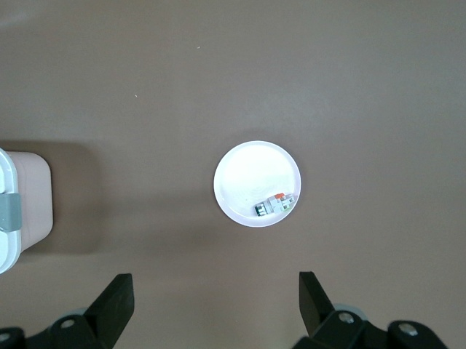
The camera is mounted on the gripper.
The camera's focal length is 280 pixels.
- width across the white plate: 7.2 inches
